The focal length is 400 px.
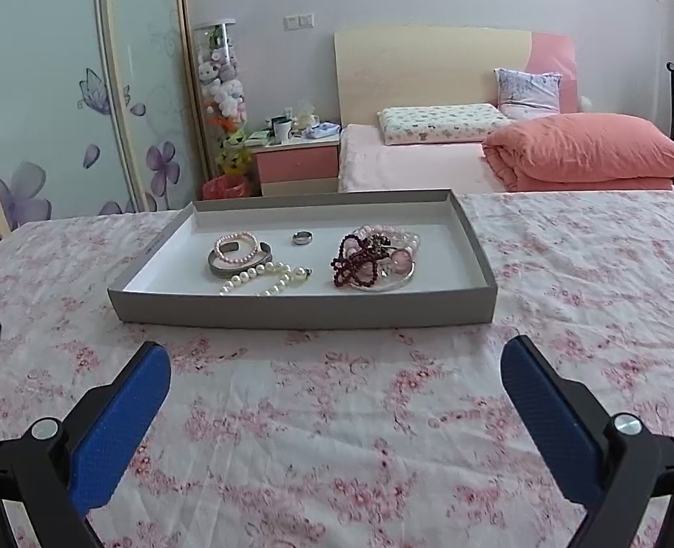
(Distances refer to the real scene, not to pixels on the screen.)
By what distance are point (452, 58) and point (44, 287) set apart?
2.24 m

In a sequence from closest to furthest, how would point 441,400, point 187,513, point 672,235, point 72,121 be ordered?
point 187,513, point 441,400, point 672,235, point 72,121

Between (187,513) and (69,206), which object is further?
(69,206)

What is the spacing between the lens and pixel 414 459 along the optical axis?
0.21 m

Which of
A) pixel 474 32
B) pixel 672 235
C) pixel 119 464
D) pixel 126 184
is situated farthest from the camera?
pixel 474 32

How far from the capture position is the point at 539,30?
1881mm

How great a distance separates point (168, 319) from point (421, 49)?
2170 mm

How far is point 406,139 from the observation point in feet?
5.87

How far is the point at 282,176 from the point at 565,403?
2113 millimetres

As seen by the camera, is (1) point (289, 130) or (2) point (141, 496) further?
(1) point (289, 130)

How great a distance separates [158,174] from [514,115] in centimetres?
186.6

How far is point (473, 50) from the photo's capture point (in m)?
1.93

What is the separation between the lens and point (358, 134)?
6.576ft

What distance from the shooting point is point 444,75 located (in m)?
2.01

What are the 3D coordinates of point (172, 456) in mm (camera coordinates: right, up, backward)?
(-100, -115, -214)

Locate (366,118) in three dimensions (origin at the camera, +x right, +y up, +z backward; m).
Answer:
(0.172, 0.885, -2.160)

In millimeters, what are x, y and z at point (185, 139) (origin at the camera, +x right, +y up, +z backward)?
(-877, 753, -2083)

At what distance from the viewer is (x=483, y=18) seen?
1.88m

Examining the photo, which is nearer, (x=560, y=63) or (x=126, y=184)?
(x=126, y=184)

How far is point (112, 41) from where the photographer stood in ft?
4.11

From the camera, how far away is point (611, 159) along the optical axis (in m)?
1.02

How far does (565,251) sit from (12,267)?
2.356ft

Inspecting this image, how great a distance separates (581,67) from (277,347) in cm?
270.5
